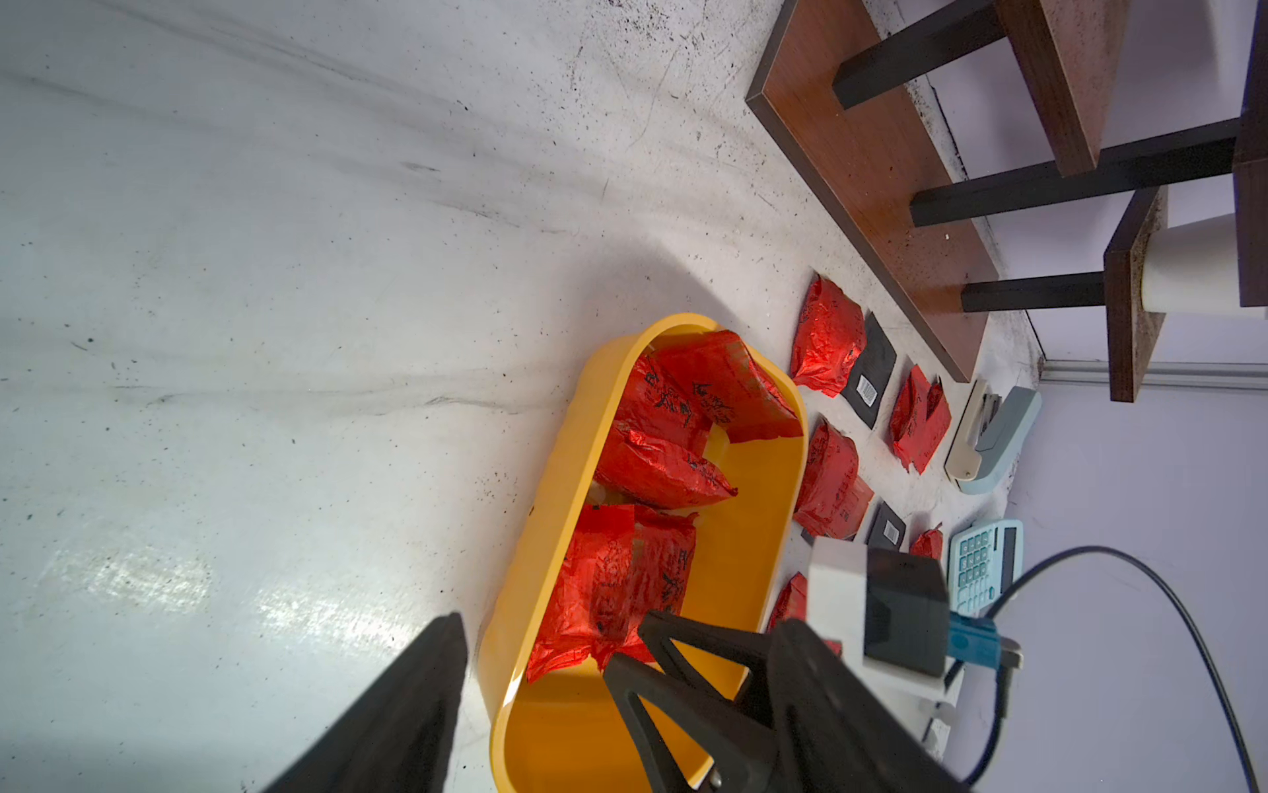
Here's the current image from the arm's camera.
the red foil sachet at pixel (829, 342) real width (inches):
2.3
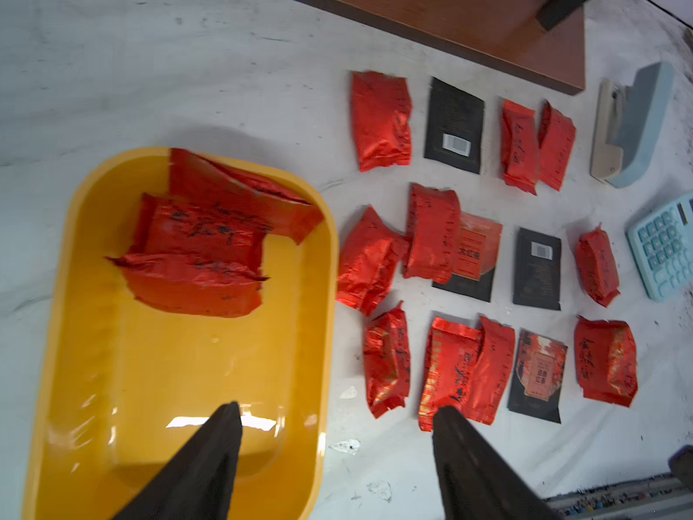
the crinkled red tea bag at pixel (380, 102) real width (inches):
2.1
